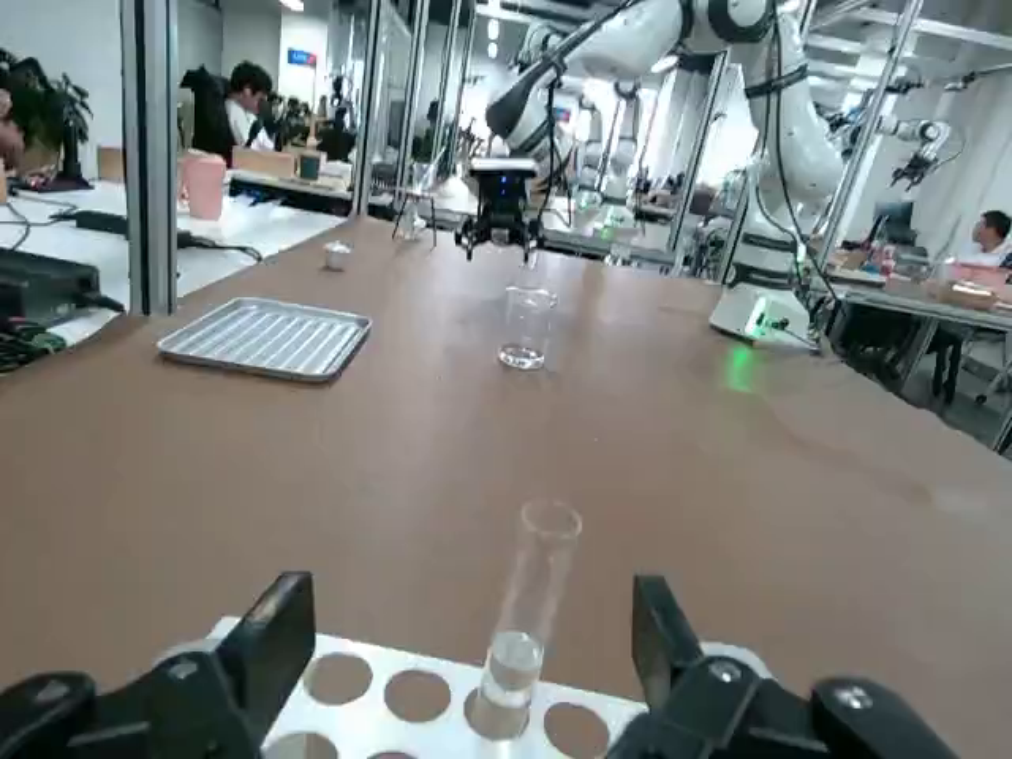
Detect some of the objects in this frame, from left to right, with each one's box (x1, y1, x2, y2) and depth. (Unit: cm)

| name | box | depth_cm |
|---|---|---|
| black power strip | [62, 210, 262, 262] | 118.9 |
| silver metal tray | [158, 297, 372, 383] | 77.2 |
| pink cup | [180, 152, 226, 220] | 146.5 |
| cardboard box | [232, 147, 297, 179] | 258.7 |
| small white container | [324, 242, 351, 272] | 119.4 |
| clear glass test tube | [470, 500, 582, 740] | 17.7 |
| cardboard box | [927, 281, 998, 312] | 275.8 |

